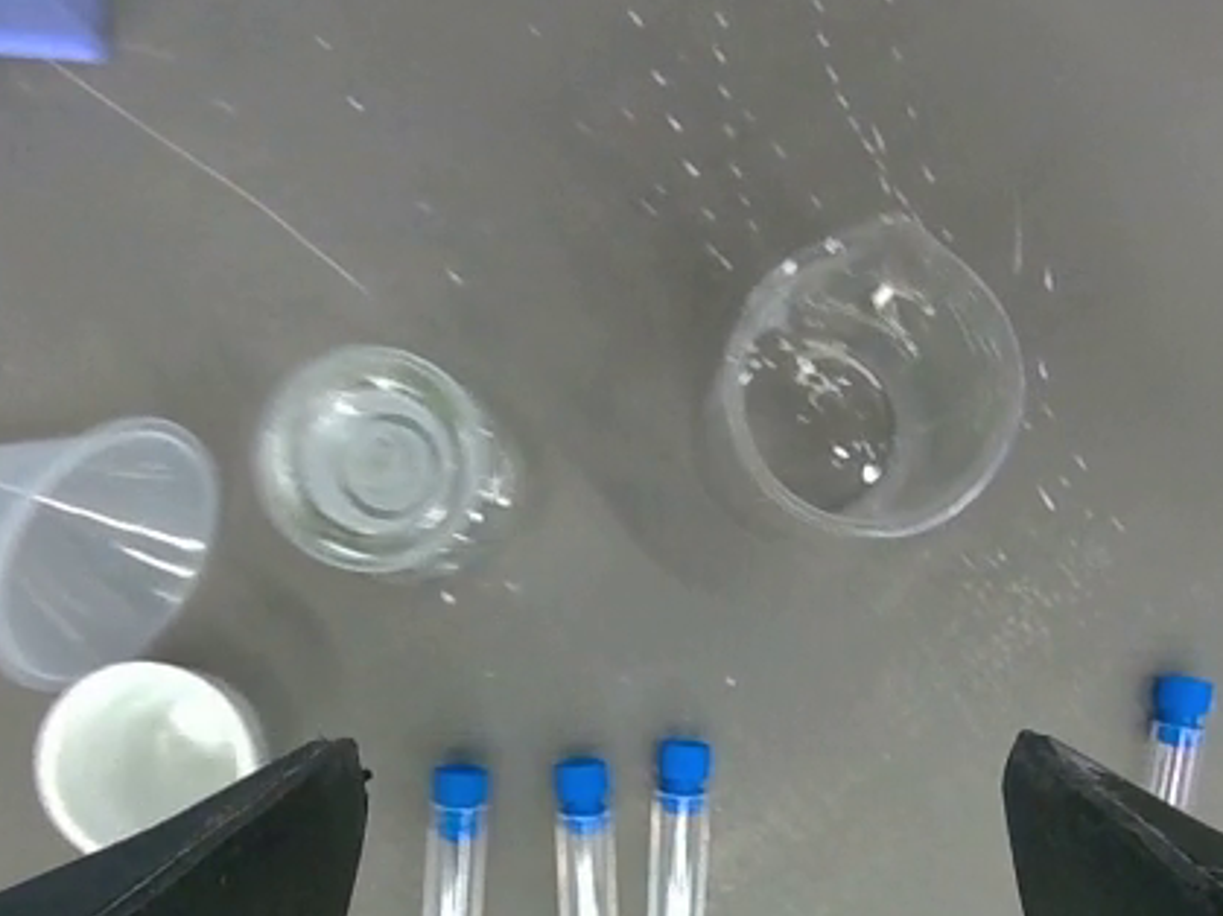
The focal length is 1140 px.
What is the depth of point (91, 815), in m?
0.25
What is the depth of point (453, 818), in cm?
27.9
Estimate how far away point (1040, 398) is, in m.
0.29
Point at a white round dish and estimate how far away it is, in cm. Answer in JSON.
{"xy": [147, 751], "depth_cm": 25.0}
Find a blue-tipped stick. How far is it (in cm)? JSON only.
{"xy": [1174, 730], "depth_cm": 29.0}
